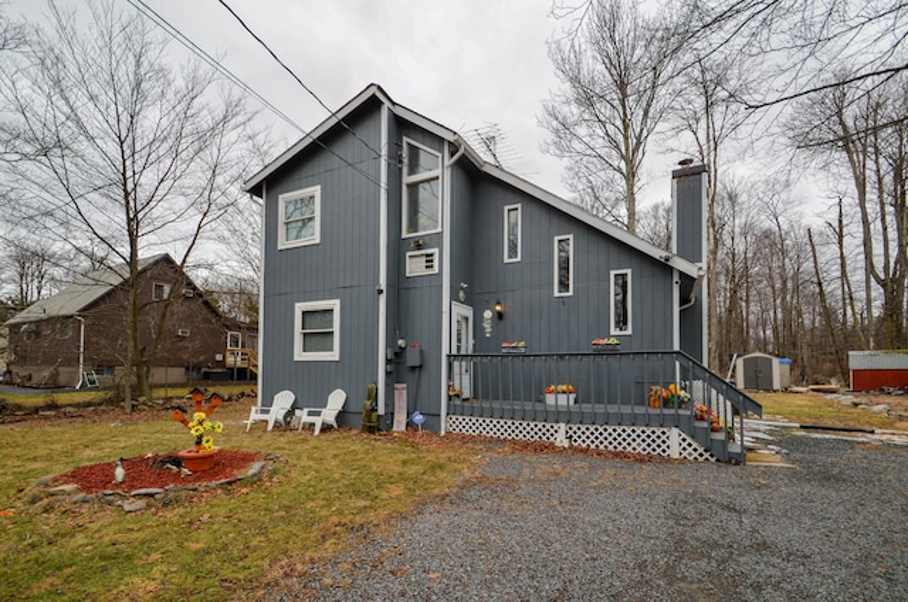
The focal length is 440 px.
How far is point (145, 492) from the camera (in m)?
4.430
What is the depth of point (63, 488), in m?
4.500
